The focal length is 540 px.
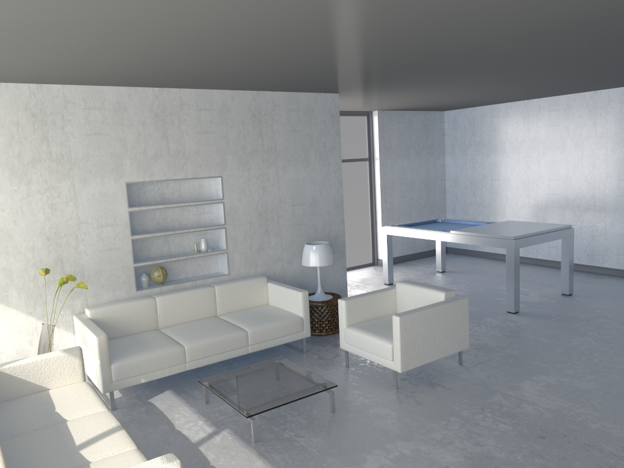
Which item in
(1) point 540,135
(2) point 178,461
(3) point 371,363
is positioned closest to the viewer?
(2) point 178,461

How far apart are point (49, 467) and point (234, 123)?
353 cm

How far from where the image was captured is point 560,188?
7.80 metres

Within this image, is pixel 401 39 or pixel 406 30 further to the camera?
pixel 401 39

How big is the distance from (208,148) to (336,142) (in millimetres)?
1542

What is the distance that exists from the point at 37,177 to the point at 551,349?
15.1ft

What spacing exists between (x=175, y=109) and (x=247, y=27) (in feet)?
7.50

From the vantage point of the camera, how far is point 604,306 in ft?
19.7

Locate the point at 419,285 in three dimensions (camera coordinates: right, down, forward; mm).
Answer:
(928, 444, 4665)

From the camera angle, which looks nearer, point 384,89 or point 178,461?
point 178,461

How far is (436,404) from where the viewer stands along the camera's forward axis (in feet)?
12.7

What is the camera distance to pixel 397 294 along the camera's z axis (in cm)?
486

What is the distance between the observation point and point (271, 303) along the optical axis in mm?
5406

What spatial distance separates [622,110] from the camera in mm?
6984

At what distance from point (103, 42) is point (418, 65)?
8.10ft

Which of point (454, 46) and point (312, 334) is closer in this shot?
point (454, 46)

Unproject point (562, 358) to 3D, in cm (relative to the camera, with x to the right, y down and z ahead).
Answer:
(214, 106, 460)

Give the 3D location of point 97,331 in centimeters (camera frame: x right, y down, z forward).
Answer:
(-161, 73, 406)

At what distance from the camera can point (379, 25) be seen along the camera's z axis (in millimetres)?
3003

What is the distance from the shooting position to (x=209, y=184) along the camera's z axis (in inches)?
215

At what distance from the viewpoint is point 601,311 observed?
584cm

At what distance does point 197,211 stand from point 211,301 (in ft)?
3.09

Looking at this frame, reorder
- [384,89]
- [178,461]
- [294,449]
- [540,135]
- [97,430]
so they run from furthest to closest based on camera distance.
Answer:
1. [540,135]
2. [384,89]
3. [294,449]
4. [97,430]
5. [178,461]
